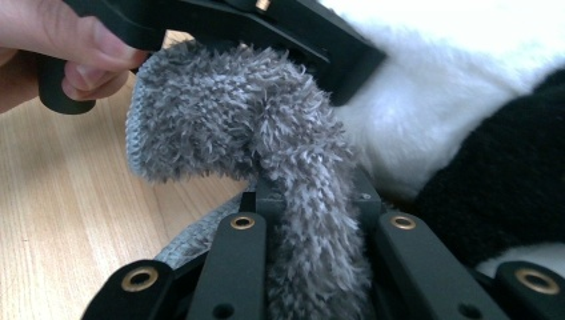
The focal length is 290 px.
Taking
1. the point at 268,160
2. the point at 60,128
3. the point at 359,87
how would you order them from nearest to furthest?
the point at 268,160 → the point at 359,87 → the point at 60,128

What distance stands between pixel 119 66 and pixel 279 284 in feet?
0.30

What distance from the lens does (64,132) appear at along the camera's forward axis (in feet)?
0.63

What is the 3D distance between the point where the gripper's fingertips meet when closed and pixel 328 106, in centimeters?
3.4

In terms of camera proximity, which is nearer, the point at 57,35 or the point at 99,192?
the point at 57,35

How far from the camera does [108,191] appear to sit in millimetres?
168

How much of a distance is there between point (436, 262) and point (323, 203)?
0.03 meters

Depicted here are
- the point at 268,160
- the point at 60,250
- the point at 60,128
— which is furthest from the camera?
the point at 60,128

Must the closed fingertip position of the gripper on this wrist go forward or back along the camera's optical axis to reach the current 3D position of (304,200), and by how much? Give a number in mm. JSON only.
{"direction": "back", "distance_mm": 36}

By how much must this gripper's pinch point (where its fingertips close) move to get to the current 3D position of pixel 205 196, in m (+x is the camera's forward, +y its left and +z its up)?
(0.048, 0.051, -0.014)

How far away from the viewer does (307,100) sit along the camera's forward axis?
87 millimetres

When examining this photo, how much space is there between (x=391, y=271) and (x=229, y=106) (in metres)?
0.06

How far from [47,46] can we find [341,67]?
0.347 ft

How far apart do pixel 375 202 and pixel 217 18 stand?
0.08 metres

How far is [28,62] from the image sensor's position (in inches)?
5.05

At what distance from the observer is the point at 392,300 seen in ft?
0.21

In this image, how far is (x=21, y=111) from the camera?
20.3 centimetres

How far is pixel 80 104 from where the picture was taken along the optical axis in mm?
144

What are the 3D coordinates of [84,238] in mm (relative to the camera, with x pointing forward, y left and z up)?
(156, 107, -43)

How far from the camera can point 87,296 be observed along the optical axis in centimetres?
14.2

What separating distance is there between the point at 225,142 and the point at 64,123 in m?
0.17

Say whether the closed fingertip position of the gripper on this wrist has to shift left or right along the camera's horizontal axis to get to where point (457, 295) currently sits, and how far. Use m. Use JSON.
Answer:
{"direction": "right", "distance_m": 0.022}

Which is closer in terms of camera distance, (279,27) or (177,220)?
(279,27)

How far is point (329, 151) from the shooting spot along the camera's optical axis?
8.2 centimetres

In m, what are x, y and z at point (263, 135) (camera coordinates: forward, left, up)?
(0.087, 0.006, 0.007)

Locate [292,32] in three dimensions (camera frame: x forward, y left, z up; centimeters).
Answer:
(10.9, -0.4, 4.8)

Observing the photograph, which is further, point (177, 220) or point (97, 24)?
point (177, 220)
